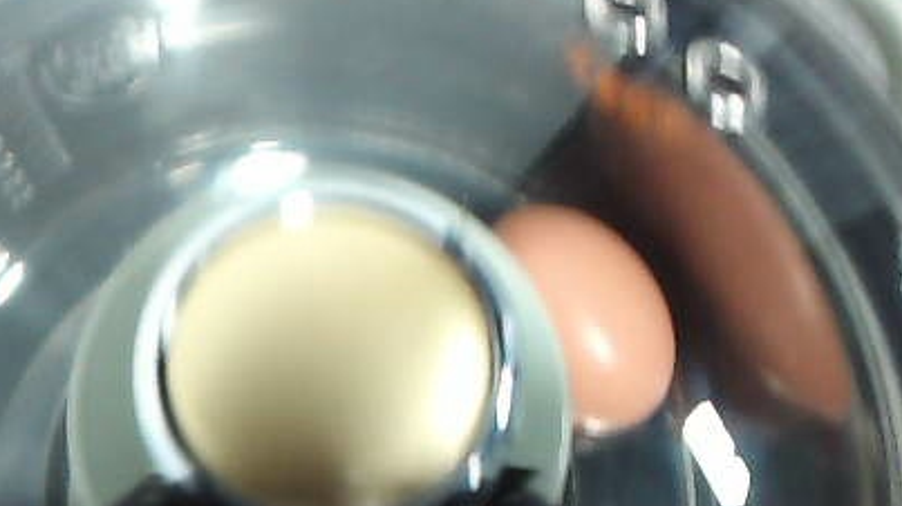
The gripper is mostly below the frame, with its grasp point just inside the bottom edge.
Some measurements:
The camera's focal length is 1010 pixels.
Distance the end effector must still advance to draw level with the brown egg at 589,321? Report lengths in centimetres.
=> 9.2 centimetres
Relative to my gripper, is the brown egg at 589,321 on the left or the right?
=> right
